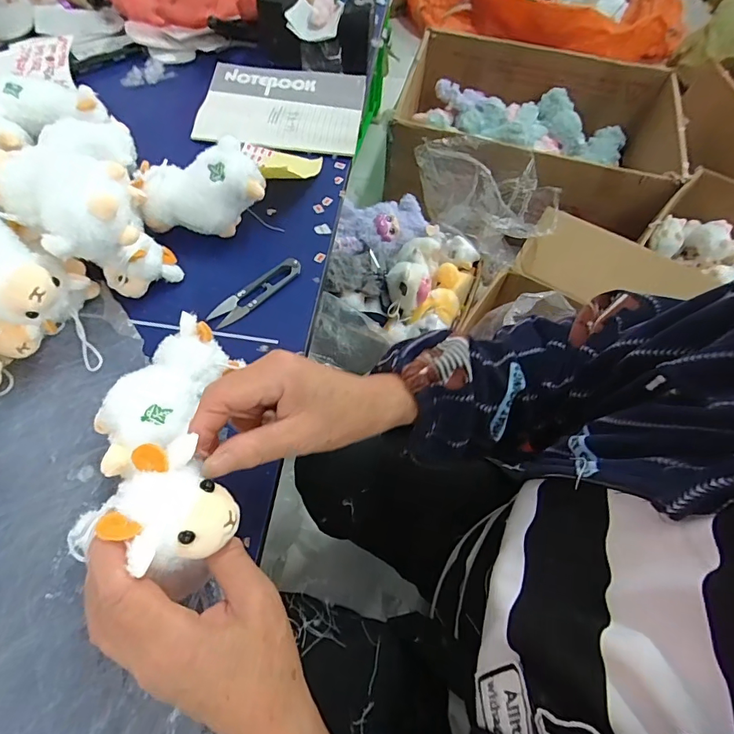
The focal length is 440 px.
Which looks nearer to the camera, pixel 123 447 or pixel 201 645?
pixel 201 645

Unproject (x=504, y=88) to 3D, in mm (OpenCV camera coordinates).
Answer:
(408, -828, 1301)

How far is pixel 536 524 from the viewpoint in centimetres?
28.2

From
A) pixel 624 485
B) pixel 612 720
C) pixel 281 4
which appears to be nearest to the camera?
pixel 612 720

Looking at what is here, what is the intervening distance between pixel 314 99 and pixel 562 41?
1.487m

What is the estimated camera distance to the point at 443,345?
32.1cm

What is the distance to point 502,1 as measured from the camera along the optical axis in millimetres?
1519

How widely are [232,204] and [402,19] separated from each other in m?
1.785

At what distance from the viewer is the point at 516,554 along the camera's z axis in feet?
0.927

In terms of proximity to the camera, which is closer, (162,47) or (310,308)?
(310,308)

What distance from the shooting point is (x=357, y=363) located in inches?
29.73

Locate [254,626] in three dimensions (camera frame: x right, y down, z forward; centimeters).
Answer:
(-5.7, 13.1, 22.2)

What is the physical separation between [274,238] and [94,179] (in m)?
0.172

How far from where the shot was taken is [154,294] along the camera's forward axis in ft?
1.369

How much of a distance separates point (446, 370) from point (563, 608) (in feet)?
0.502

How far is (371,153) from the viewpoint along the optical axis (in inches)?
50.02

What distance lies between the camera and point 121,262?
376 mm

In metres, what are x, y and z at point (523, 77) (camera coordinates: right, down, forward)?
(0.455, -0.840, 1.273)

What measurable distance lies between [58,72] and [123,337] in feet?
1.393

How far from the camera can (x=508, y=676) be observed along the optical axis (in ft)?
0.788

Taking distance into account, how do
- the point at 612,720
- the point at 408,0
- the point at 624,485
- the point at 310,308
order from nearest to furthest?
the point at 612,720 → the point at 624,485 → the point at 310,308 → the point at 408,0

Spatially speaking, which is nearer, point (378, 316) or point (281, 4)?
point (281, 4)

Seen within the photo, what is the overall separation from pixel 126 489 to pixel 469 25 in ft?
6.833
